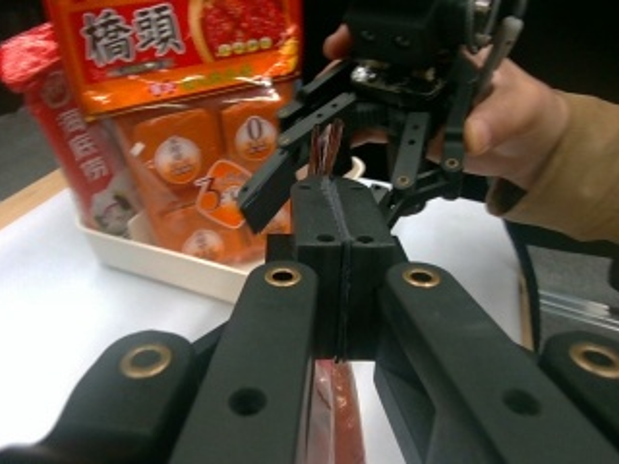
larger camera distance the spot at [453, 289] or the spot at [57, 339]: the spot at [57, 339]
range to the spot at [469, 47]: 215 millimeters
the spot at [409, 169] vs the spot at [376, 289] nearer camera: the spot at [376, 289]
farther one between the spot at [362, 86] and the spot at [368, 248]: the spot at [362, 86]
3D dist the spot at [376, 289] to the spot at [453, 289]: 18 millimeters
